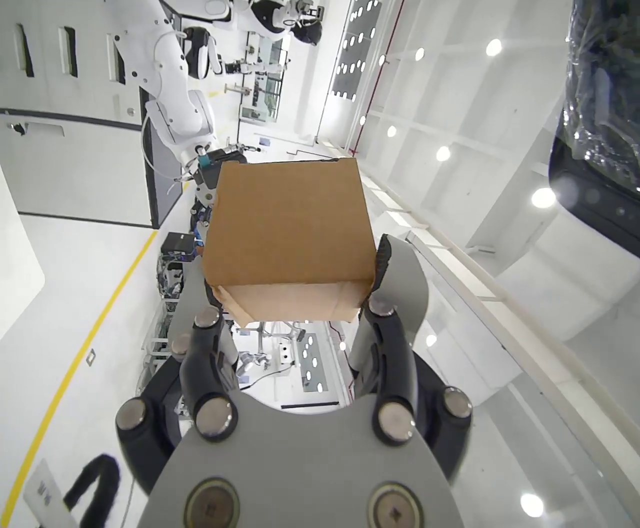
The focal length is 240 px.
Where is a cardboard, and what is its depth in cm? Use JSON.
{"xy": [290, 248], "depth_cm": 10.4}
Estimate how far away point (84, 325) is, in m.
1.950
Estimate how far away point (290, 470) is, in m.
0.049
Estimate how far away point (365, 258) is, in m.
0.102
